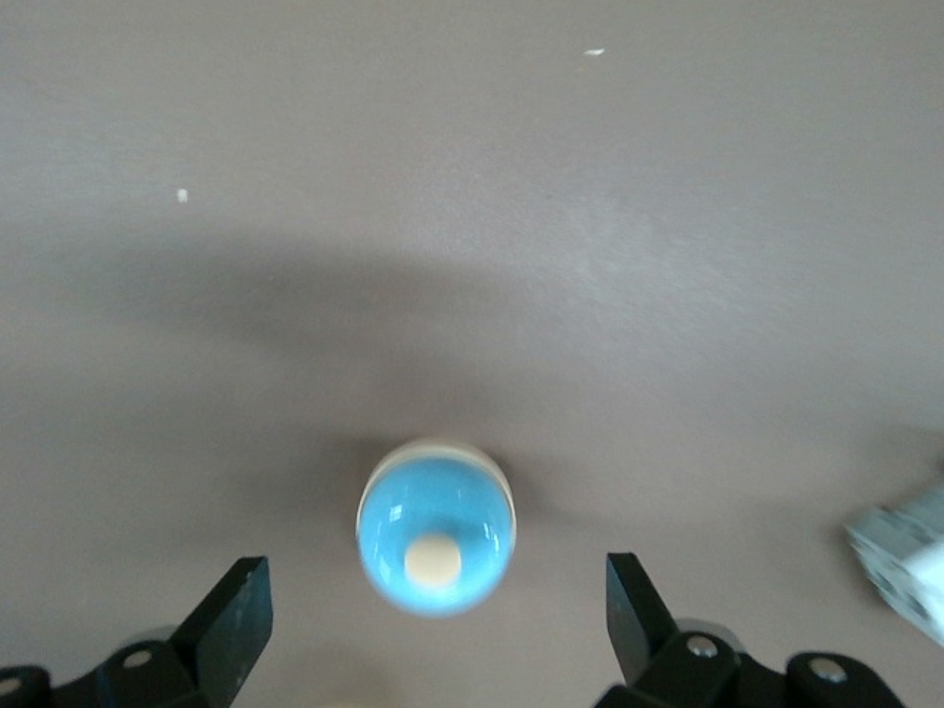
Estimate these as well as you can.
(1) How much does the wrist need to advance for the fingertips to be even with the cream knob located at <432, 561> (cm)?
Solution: 2.3
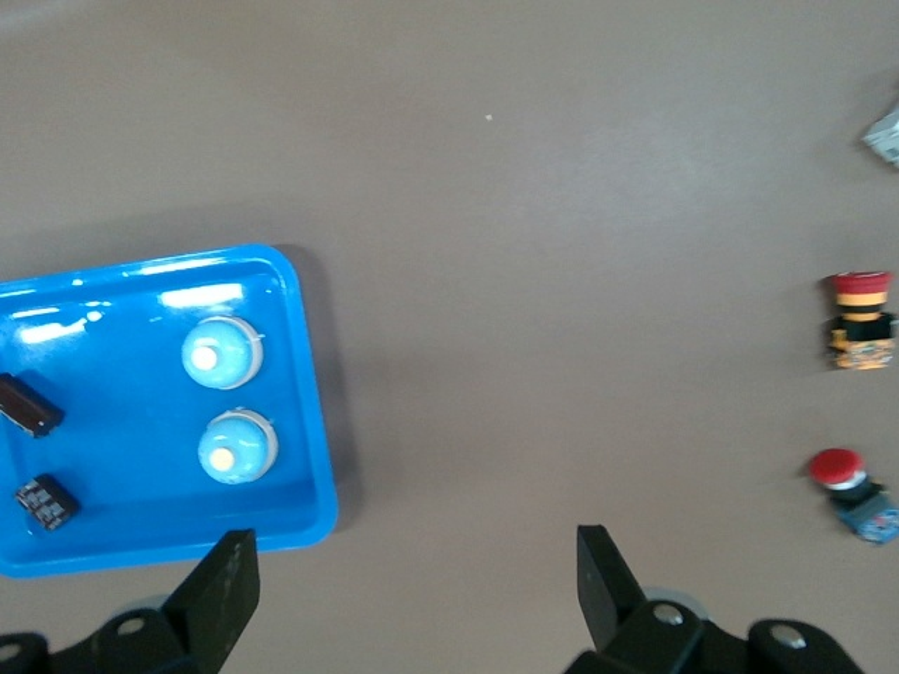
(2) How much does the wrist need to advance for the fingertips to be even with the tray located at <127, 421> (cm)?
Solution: 33.3
